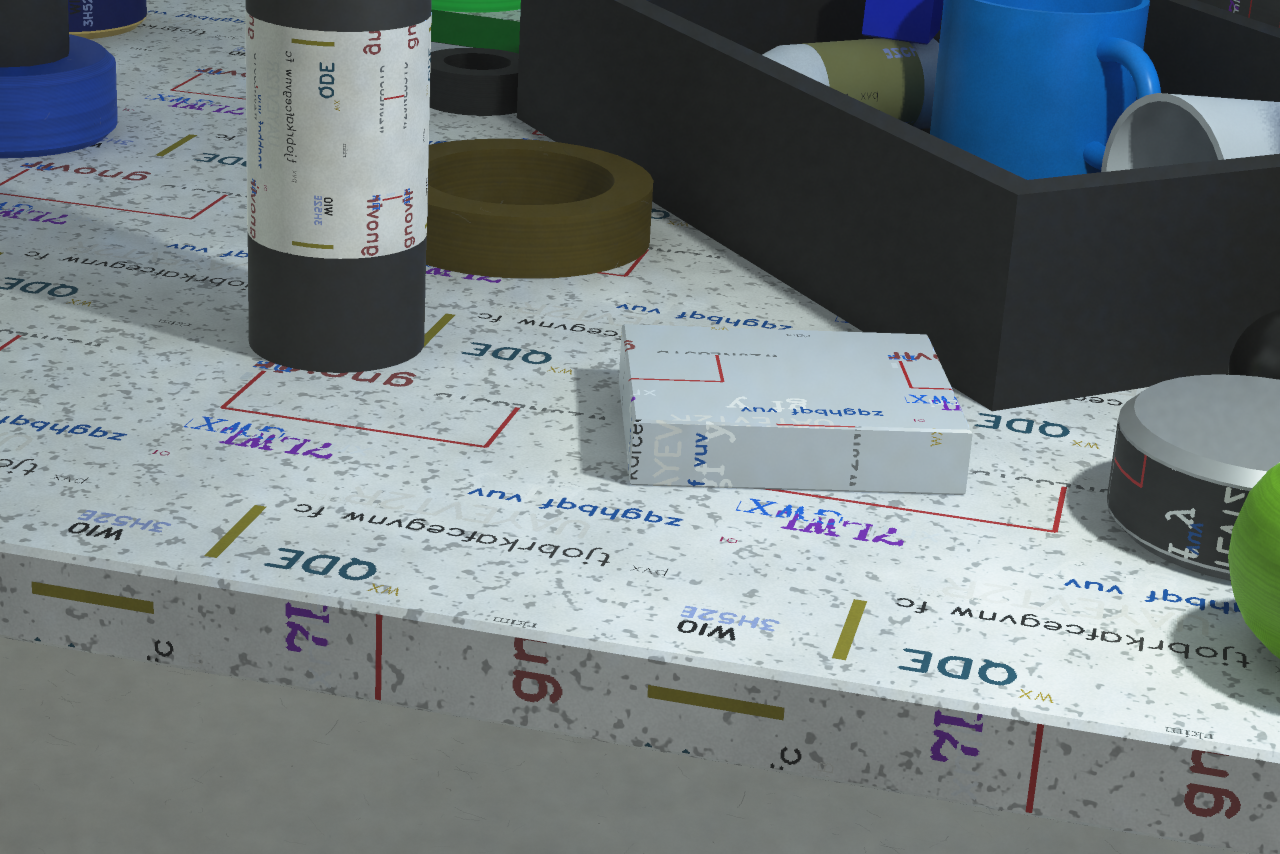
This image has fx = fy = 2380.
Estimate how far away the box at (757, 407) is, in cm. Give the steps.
Physical size ~ 10.5 cm
Edge pixels: (621, 404), (963, 414)
Apparent size = sqrt((963 - 621)**2 + (414 - 404)**2) = 342 px
Distance = focal length * physical size / apparent size = 2380 * 10.5 / 342 = 73.1 cm
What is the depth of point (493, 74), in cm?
109.5
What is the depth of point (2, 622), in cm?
66.7
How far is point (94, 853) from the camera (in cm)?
181.6
